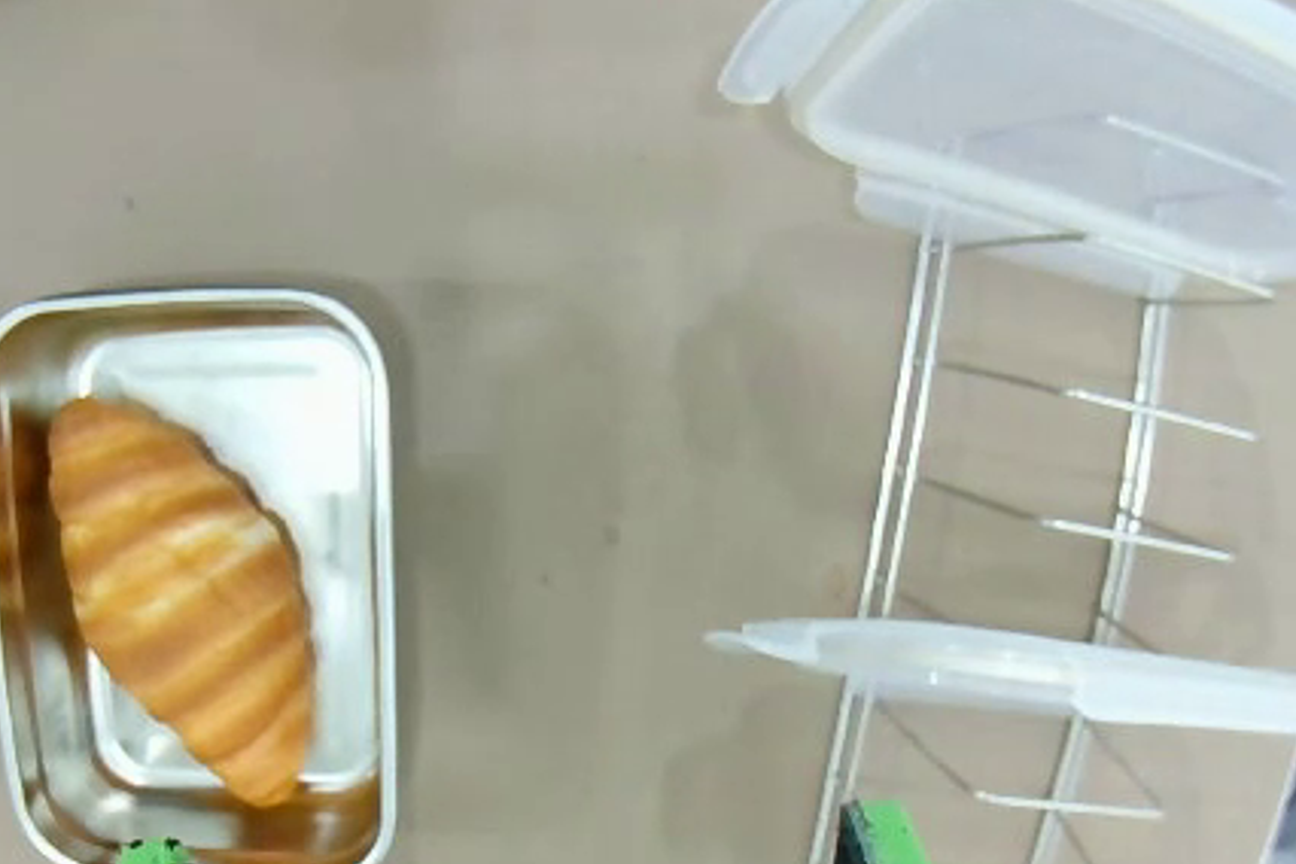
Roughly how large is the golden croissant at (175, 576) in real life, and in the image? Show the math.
Physical size ≈ 12.2 cm
Edges: (50, 451), (312, 714)
Apparent size = √((312 - 50)² + (714 - 451)²) = 371 px
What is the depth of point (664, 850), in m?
0.392
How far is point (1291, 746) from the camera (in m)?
0.373
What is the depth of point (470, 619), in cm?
37.2
